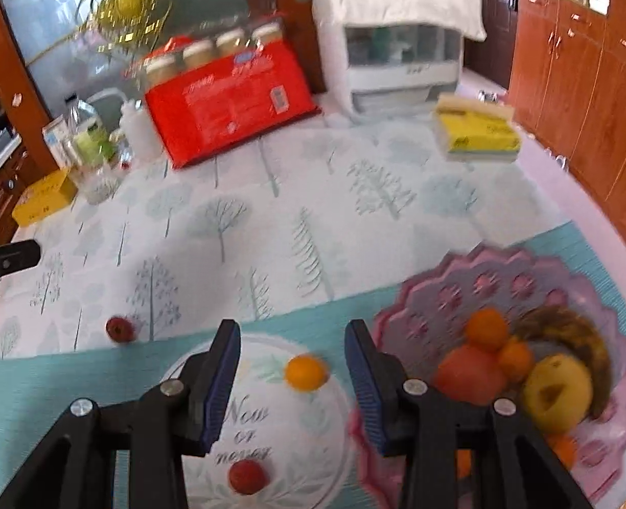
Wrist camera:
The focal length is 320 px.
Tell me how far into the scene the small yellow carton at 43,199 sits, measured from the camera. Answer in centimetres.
47.1cm
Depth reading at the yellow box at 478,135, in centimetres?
40.1cm
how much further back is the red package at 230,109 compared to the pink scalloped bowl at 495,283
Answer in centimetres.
21.2cm
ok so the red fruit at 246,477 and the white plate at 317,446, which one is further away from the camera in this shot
The white plate
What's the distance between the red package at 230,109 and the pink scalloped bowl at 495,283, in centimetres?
46.2cm
